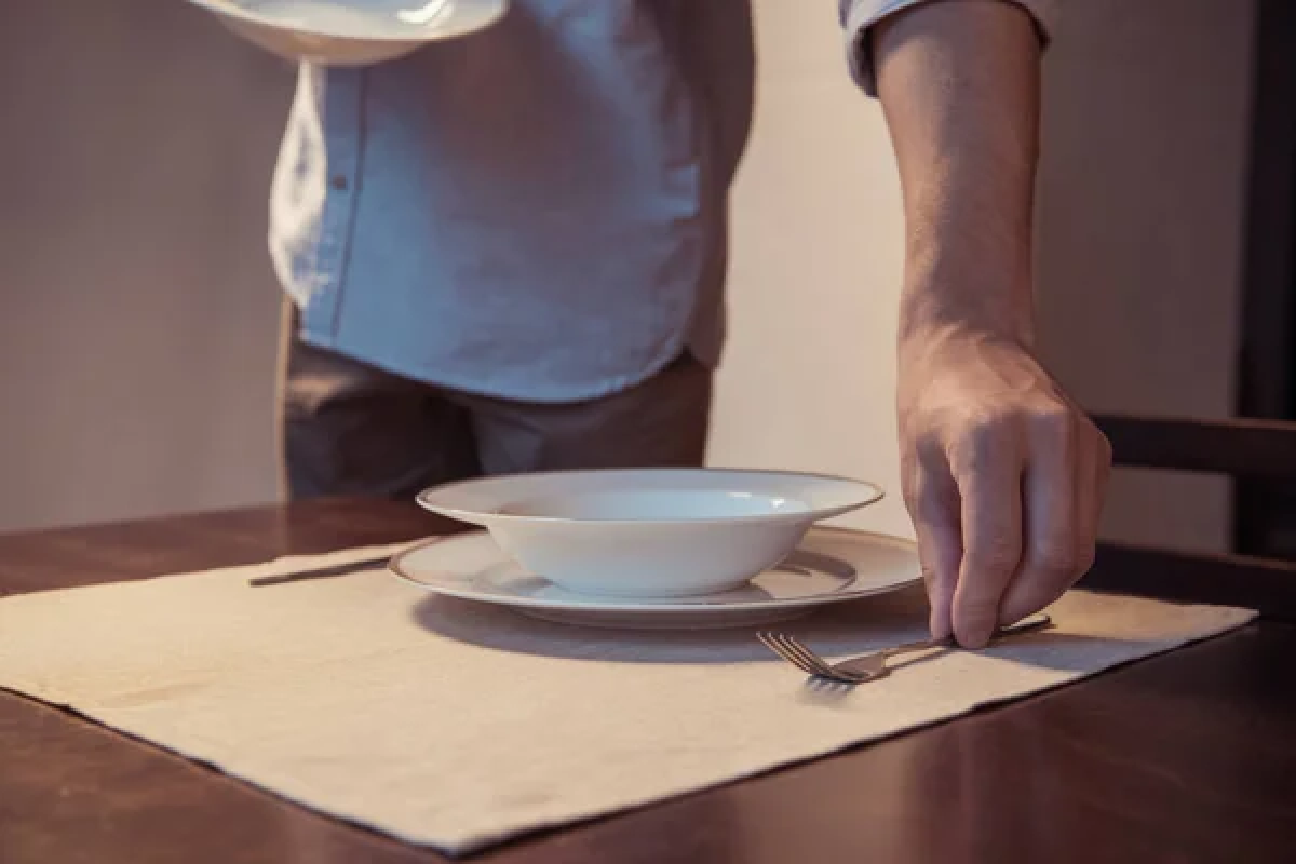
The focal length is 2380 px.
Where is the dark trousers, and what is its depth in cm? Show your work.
Pixel: (465, 426)
Endpoints: (279, 426), (703, 426)
Apparent size = 703 - 279 = 424 px
True size: about 34.1 cm
Depth = focal length * true size / apparent size = 2380 * 34.1 / 424 = 191.4 cm
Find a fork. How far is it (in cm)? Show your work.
Pixel: (875, 657)
Endpoints: (765, 646), (1050, 625)
Apparent size = sqrt((1050 - 765)^2 + (646 - 625)^2) = 286 px
True size: about 13.5 cm
Depth = focal length * true size / apparent size = 2380 * 13.5 / 286 = 112.3 cm
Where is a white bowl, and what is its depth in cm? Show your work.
Pixel: (649, 525)
Endpoints: (420, 504), (878, 500)
Apparent size = sqrt((878 - 420)^2 + (504 - 500)^2) = 458 px
True size: about 23.6 cm
Depth = focal length * true size / apparent size = 2380 * 23.6 / 458 = 122.6 cm
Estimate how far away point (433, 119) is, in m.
1.84
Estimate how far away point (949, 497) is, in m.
1.21
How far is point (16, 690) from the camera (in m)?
1.11
